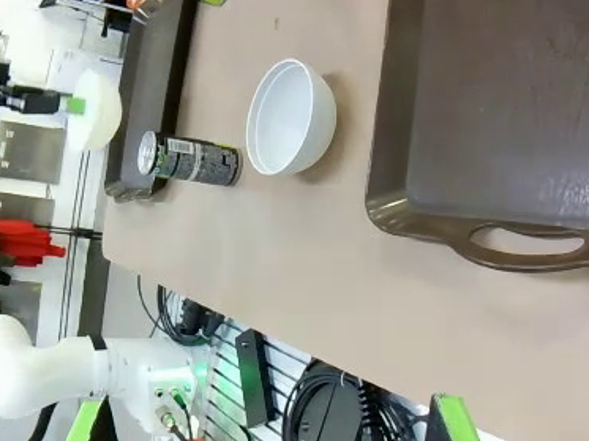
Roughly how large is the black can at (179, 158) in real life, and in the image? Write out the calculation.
Physical span ~ 12.0 cm
Endpoints: (140, 151), (239, 169)
Apparent span = sqrt((239 - 140)**2 + (169 - 151)**2) = 101 px
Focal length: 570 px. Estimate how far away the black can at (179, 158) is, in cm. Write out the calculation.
Distance from the camera = focal length * physical span / apparent span = 570 * 12.0 / 101 = 67.7 cm
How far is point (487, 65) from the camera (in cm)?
37.8
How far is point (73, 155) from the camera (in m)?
3.824
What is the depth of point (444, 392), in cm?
39.1
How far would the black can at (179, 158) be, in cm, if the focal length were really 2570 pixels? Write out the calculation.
Distance from the camera = focal length * physical span / apparent span = 2570 * 12.0 / 101 = 305.3 cm
